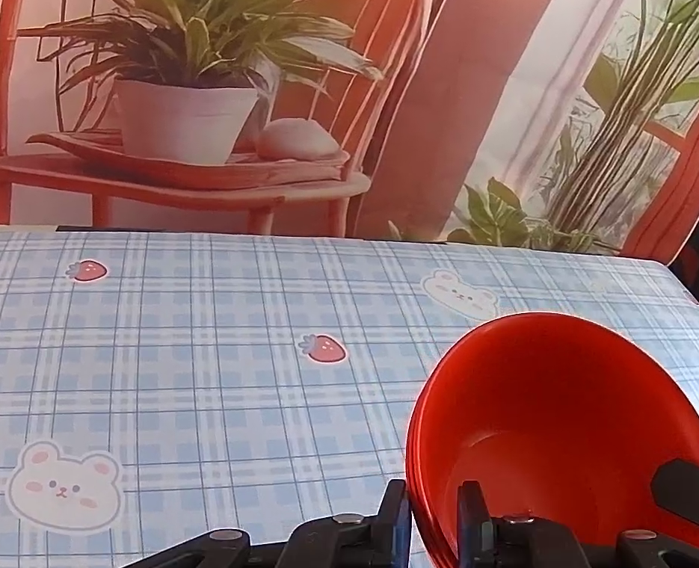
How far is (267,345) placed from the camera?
336 mm

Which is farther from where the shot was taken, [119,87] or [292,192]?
[292,192]

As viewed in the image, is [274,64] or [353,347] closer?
[353,347]

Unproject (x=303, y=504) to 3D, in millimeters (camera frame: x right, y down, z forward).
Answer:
(-25, 108, 262)

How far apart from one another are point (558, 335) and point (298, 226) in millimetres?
440

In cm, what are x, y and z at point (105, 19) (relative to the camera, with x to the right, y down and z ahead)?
(-20.9, -22.5, 39.6)

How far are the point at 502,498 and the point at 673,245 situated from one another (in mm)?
684

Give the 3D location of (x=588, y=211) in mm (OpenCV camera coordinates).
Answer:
(300, -99, 659)

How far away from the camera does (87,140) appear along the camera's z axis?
472 millimetres

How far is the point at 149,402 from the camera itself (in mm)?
285

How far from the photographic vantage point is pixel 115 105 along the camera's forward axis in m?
0.455

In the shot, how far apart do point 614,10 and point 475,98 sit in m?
0.176

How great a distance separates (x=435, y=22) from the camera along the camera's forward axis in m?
0.462

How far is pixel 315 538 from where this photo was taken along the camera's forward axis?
0.289 ft

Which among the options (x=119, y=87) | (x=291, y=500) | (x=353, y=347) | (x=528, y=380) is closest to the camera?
(x=528, y=380)

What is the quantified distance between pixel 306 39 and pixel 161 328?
281mm

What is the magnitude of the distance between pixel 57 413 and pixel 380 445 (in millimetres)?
181

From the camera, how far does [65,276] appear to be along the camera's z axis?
0.339 meters

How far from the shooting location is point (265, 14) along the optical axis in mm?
428

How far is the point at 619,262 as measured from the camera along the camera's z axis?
21.04 inches

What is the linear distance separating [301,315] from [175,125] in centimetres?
24.3

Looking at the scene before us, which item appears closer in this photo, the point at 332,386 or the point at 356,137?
the point at 332,386

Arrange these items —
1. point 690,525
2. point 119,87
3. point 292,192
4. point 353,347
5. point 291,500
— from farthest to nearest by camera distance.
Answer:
point 292,192
point 119,87
point 353,347
point 291,500
point 690,525
